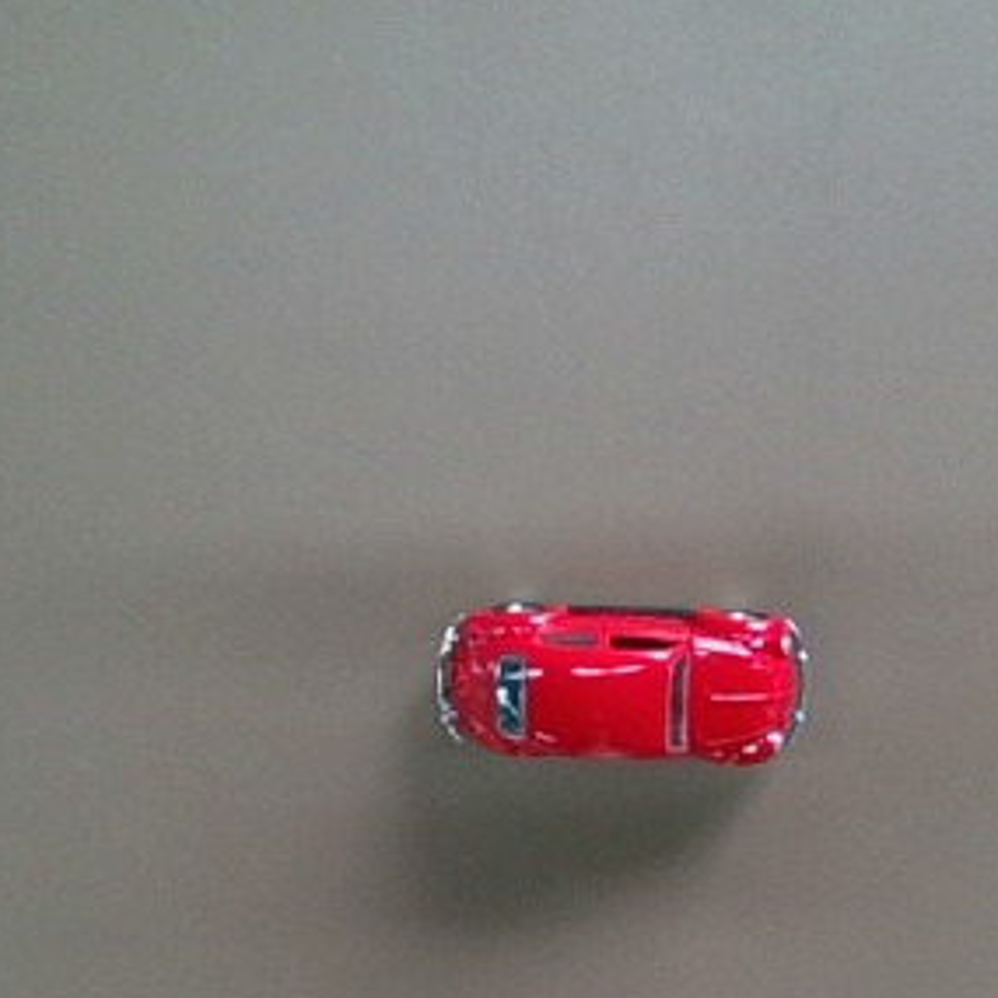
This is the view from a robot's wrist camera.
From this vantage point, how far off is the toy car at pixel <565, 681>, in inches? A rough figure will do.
About 15 in.
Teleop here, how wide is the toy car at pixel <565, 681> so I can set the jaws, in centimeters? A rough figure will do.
Around 5 cm across.
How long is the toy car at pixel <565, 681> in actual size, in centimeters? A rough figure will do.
Around 11 cm long.
